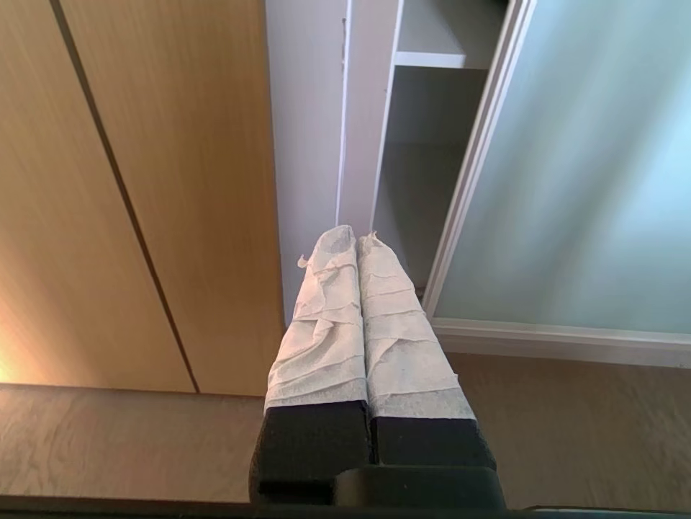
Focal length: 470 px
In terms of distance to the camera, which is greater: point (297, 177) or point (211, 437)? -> Point (211, 437).
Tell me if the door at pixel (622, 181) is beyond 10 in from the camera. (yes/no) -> Yes.
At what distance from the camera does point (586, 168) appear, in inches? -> Approximately 25.4 in.
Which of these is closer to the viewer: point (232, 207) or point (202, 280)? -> Point (232, 207).
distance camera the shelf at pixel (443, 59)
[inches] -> Approximately 24.2 in.
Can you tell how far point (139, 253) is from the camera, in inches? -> Approximately 21.5 in.
